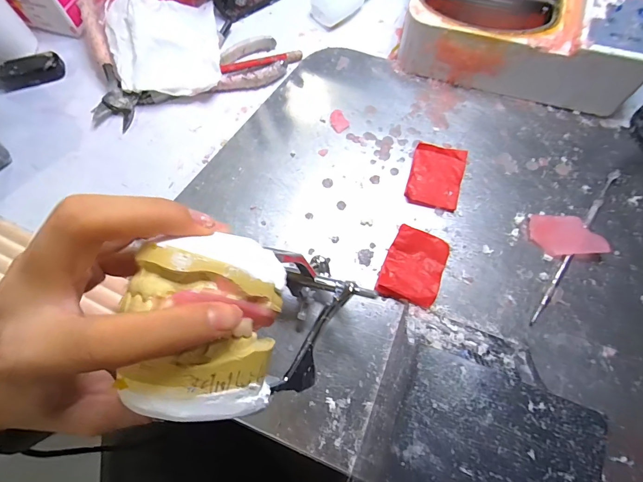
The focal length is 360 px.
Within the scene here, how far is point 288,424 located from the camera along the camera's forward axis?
0.23 meters

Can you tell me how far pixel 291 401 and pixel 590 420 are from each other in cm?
15.8

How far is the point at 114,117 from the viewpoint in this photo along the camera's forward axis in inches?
12.44

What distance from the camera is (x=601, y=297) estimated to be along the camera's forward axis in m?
0.25

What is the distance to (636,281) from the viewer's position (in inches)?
10.12

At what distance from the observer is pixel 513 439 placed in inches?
5.85

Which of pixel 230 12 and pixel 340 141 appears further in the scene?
pixel 230 12

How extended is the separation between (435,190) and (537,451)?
0.18 meters

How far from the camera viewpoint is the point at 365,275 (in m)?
0.26

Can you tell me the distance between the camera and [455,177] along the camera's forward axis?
286mm

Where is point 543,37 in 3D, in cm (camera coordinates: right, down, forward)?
(16.9, -15.5, 27.3)

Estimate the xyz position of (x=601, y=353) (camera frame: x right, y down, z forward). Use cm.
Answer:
(18.8, 7.6, 24.1)

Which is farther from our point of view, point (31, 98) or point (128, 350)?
point (31, 98)

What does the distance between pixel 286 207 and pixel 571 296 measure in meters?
0.22

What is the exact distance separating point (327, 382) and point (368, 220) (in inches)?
4.72

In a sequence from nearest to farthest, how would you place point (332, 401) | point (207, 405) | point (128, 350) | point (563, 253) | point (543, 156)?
point (128, 350), point (207, 405), point (332, 401), point (563, 253), point (543, 156)

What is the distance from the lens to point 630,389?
23.4cm

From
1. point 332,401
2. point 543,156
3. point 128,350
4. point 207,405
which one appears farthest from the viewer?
point 543,156

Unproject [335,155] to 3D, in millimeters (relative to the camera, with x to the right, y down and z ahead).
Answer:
(12, -71, 298)

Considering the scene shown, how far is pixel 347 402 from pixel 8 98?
0.40 meters

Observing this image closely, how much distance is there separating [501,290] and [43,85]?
434 millimetres

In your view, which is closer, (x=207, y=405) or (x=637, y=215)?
(x=207, y=405)

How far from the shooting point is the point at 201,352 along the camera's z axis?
14.7cm
